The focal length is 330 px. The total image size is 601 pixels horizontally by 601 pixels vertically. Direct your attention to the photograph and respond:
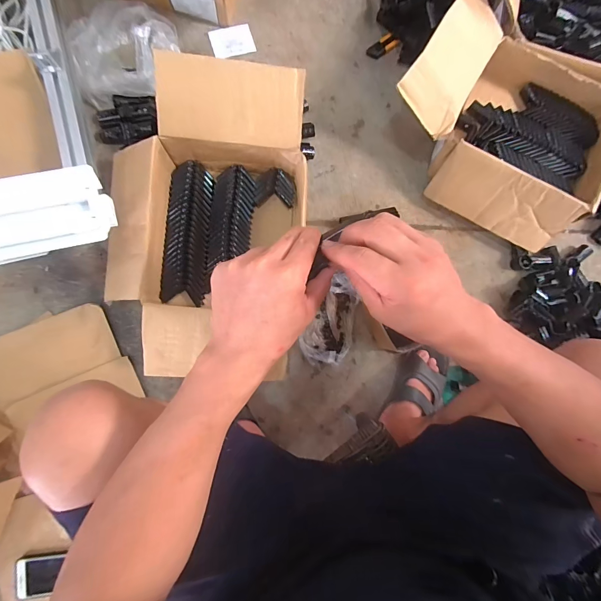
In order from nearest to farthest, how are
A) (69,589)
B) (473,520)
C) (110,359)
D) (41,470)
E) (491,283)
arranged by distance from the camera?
(69,589), (41,470), (473,520), (110,359), (491,283)

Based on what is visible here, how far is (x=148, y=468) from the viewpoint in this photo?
0.28m

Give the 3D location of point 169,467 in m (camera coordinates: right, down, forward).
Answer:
(-0.109, 0.138, 0.276)

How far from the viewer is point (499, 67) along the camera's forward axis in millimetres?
744

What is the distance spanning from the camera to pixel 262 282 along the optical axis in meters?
0.27

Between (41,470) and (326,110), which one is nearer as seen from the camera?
(41,470)

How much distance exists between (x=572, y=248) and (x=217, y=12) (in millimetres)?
999

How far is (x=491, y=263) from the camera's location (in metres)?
0.79

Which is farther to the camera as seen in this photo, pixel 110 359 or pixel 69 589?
pixel 110 359

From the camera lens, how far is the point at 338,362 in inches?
29.36

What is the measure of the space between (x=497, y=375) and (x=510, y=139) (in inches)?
26.92

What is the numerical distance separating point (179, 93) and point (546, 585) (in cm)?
126.5

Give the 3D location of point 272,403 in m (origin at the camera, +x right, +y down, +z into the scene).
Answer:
(-0.062, 0.225, 0.732)

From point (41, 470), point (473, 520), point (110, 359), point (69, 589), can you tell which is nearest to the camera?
point (69, 589)

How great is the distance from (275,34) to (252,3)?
9.6 cm

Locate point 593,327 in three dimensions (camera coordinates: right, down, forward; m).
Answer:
(0.613, 0.056, 0.698)

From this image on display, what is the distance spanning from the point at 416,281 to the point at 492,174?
59.0cm

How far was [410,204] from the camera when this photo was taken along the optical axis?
0.79 m

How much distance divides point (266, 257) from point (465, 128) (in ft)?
2.34

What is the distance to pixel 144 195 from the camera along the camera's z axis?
0.61 meters

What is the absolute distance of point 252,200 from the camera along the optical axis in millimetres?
733

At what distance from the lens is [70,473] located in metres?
0.31
